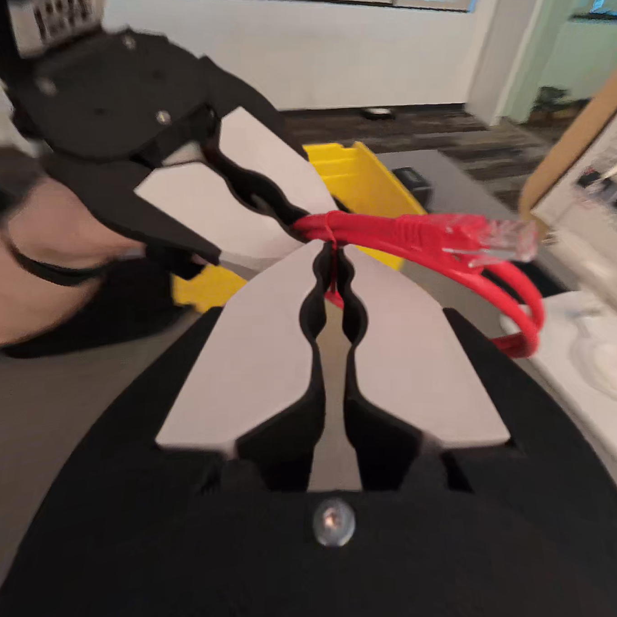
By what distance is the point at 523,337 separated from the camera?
14.2 cm

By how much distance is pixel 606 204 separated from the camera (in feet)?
1.01

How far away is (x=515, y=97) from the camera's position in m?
2.98

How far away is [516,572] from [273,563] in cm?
3.0

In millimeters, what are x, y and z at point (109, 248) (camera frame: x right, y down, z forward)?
(-104, -33, 200)

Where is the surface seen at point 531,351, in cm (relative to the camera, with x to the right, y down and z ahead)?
(9.3, 1.7, 14.6)

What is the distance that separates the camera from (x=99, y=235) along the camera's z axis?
0.602ft

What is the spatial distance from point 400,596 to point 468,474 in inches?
0.85

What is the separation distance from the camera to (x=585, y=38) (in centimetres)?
298.2

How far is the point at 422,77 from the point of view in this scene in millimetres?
2831

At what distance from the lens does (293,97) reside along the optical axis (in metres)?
2.67

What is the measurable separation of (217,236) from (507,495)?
0.12 m

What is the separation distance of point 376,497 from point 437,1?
357.5 centimetres

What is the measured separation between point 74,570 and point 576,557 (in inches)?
2.66

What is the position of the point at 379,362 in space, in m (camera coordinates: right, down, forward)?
(0.016, 0.011, 0.081)

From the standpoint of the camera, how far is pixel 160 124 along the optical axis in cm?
14.7

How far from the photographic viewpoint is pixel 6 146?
2.21 meters
